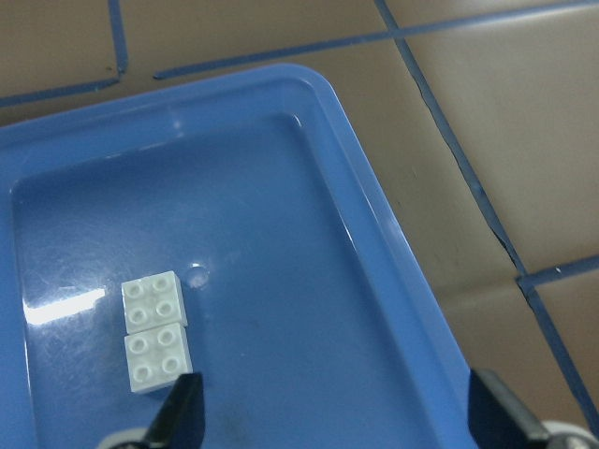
Which one is deeper in the image, point [99, 302] or point [403, 80]? -> Point [403, 80]
What's the spatial distance between point [99, 302] and point [403, 80]? No need to be exact. -> 0.29 metres
Say the depth of point [232, 208]. No need to be exact. -> 0.31 metres
what depth is point [546, 342] at
No need to be exact. -> 0.28 metres
What is the direct line distance between point [212, 381] and point [583, 207]? No need to be exact. -> 0.29 metres
depth of point [407, 388]
No need to be exact. -> 0.26 metres
What's the camera's distance to point [583, 207]? No need to be exact. -> 0.32 metres
